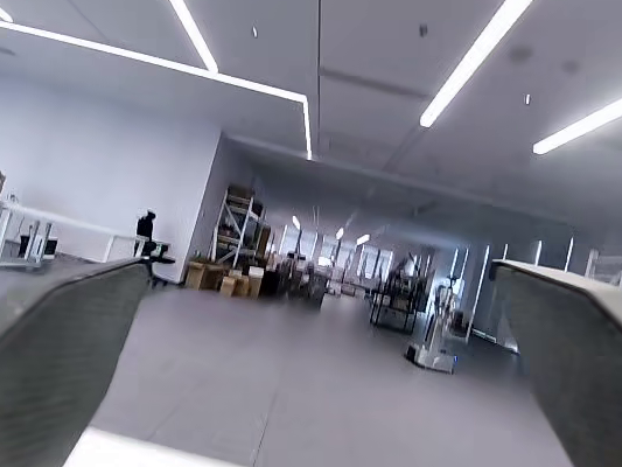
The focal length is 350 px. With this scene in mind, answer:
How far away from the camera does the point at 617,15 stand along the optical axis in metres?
1.751

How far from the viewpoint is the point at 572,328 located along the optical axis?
0.061 meters

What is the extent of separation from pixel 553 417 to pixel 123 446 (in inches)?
16.73

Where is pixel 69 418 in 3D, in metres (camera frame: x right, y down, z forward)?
(-0.042, 0.032, 0.062)

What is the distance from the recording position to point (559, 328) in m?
0.065

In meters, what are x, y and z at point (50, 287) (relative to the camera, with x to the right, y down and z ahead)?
(-0.042, 0.009, 0.059)

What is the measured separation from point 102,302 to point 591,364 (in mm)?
91

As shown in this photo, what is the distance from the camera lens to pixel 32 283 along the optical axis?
5.9 centimetres

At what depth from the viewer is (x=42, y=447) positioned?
0.055 meters

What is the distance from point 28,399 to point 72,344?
0.011 metres

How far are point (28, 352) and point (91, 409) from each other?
24 millimetres

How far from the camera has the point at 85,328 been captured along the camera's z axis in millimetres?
67

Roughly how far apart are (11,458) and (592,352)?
0.090m

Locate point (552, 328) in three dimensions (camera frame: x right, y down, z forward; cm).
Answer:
(4.7, 1.9, 6.7)

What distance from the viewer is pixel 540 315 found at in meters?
0.071

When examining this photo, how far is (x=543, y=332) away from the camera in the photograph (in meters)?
0.070

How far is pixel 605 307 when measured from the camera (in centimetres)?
5.6
